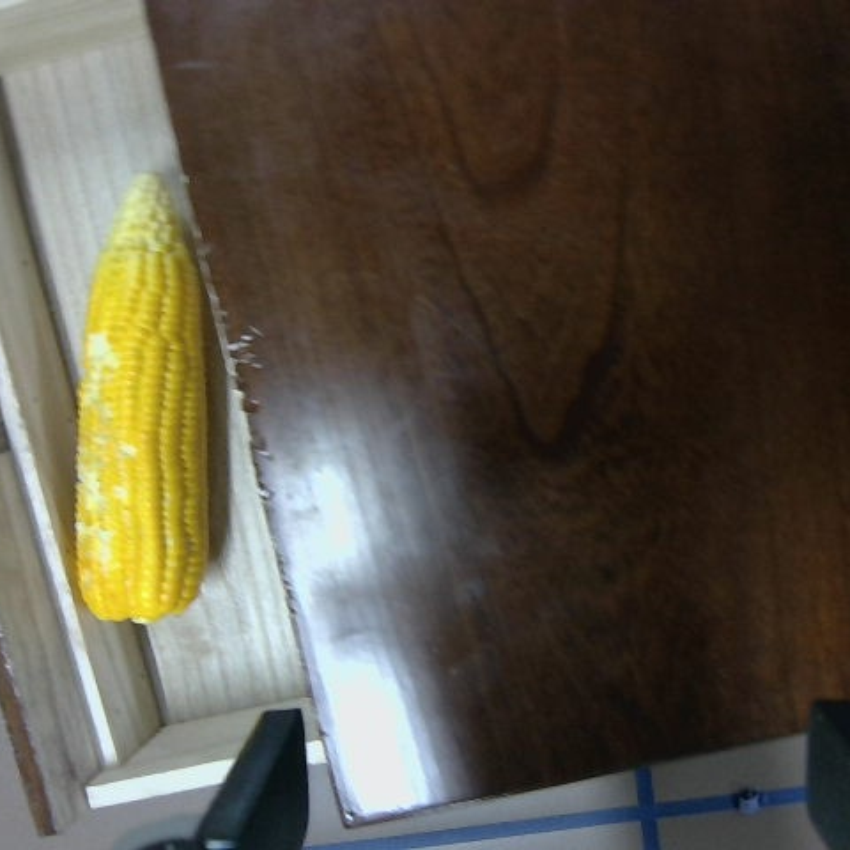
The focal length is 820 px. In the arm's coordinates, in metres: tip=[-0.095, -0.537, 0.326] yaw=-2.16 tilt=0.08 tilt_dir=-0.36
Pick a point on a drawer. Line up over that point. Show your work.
Drawer: pixel (43, 114)
Spot straight below the gripper: (532, 583)
Error right in the image ≈ -0.216 m
Error up in the image ≈ 0.195 m
Image right, in the arm's axes = (cos(yaw), sin(yaw)) = (cos(-2.16), sin(-2.16)) = (-0.556, -0.831)
Image up, in the arm's axes = (-sin(yaw), cos(yaw)) = (0.831, -0.556)
Move = error right * image right + error up * image up = -0.216 * (-0.556, -0.831) + 0.195 * (0.831, -0.556) = (0.282, 0.071) m
Goal = tip + move = (-0.095, -0.537) + (0.282, 0.071) = (0.187, -0.466) m
Length of the move = sqrt(0.282^2 + 0.071^2) = 0.291 m
Lined up before the move (within 0.02 m)? 0.291 >= 0.02, so no
